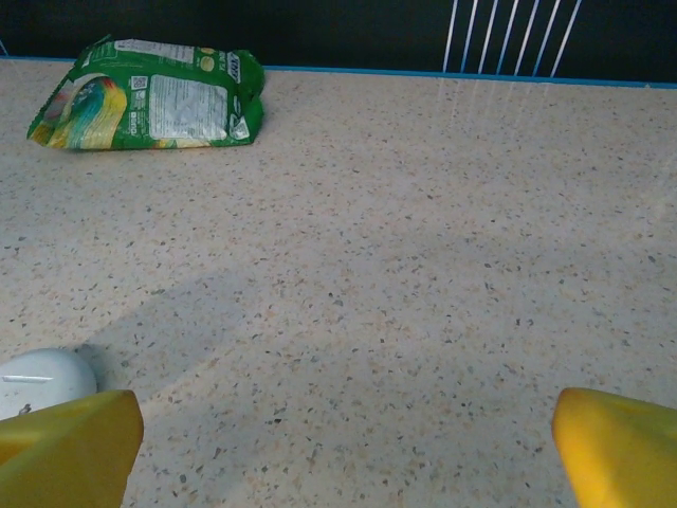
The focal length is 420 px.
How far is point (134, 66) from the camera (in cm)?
32.6
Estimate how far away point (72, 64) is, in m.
0.434
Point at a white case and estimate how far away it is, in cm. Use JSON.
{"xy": [42, 379], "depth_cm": 17.3}
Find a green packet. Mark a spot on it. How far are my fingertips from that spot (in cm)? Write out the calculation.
Where the fingertips would meet: pixel (346, 412), depth: about 9.3 cm
Green packet: pixel (148, 95), depth: about 31.6 cm
Forward = object depth - fingertip depth = 31.6 - 9.3 = 22.3 cm
Right of the fingertips: about -14.9 cm
Down from the fingertips: about -16.0 cm
Straight-line distance = sqrt(forward^2 + right^2 + down^2) = sqrt(22.3^2 + (-14.9)^2 + (-16.0)^2) = 31.2 cm
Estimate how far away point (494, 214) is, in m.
0.271
